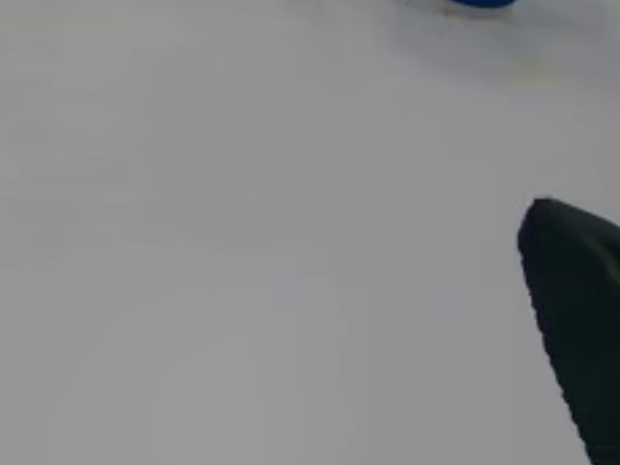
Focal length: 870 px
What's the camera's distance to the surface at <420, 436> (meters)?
0.288
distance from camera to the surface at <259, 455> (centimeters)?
26.5
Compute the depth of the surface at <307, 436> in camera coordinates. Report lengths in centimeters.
27.6
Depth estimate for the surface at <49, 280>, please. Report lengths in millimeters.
295
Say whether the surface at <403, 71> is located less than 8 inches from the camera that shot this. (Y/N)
N
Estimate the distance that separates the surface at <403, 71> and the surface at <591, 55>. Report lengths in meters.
0.116
